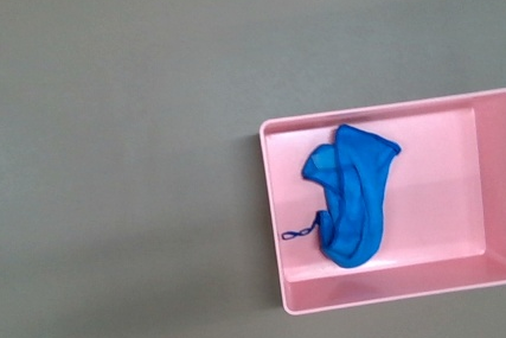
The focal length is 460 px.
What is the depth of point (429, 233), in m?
0.66
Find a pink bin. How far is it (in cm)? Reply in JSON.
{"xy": [458, 197], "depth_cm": 65.7}
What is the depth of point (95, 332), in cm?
66.6
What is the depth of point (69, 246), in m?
0.65
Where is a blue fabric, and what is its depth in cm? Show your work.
Position in the image: (352, 167)
Endpoints: (331, 258), (357, 129)
Size in pixels = √((357 - 331)² + (258 - 129)²) = 132 px
True size ≈ 17.9 cm
Distance from the camera = focal length · true size / size in pixels = 460 · 17.9 / 132 = 62.4 cm
